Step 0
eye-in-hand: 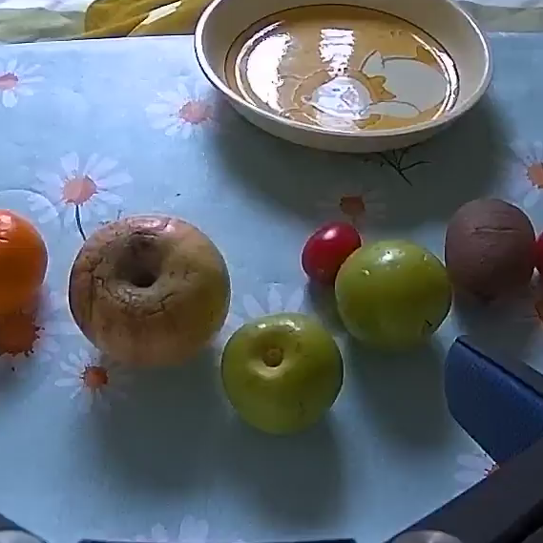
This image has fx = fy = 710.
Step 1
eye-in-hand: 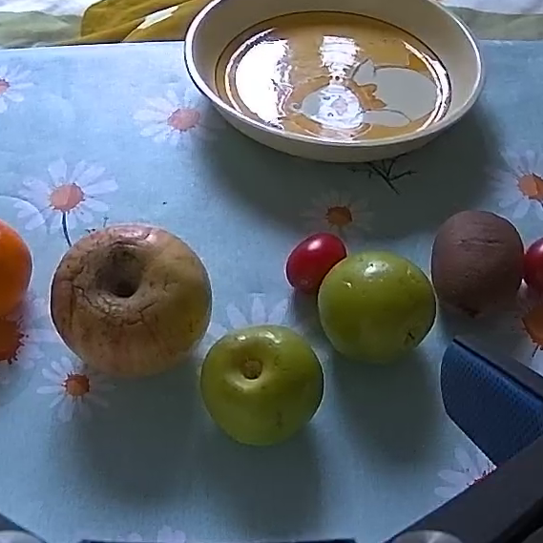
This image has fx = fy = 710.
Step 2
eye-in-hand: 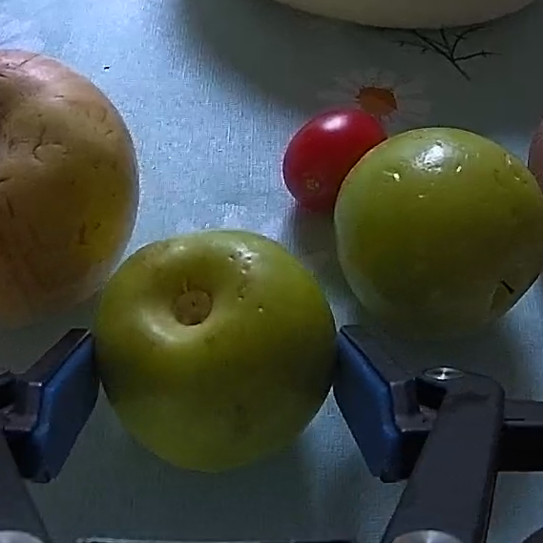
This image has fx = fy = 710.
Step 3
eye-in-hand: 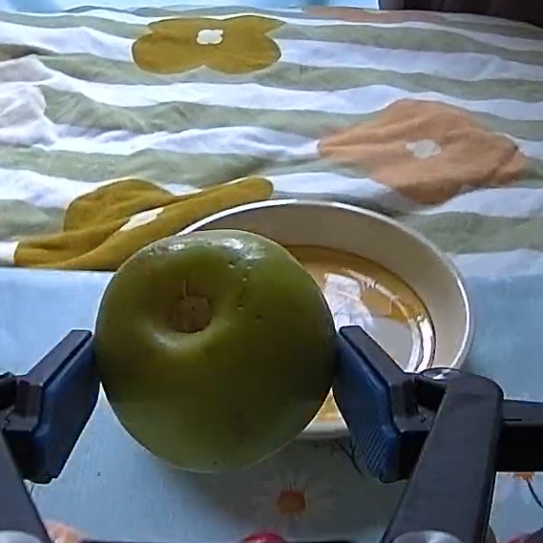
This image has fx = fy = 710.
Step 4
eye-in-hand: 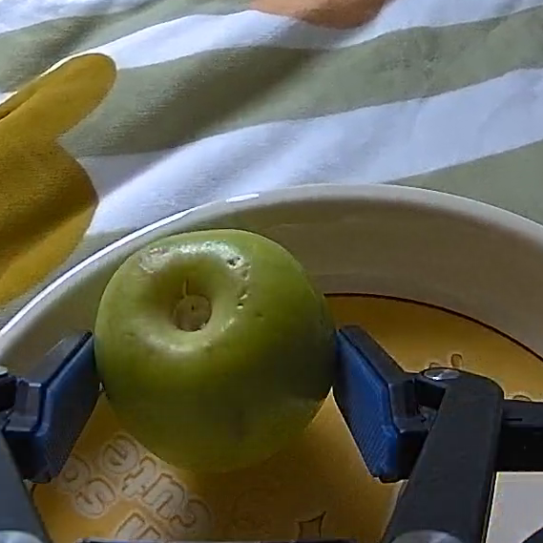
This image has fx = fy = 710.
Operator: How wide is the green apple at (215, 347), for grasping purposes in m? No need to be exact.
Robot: About 0.05 m
